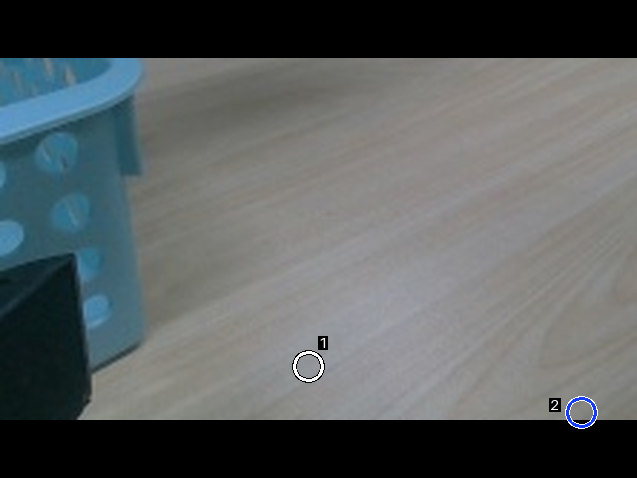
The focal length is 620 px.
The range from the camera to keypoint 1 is 6.9 in.
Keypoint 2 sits 6.5 in from the camera.
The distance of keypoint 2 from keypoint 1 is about 2.9 in.
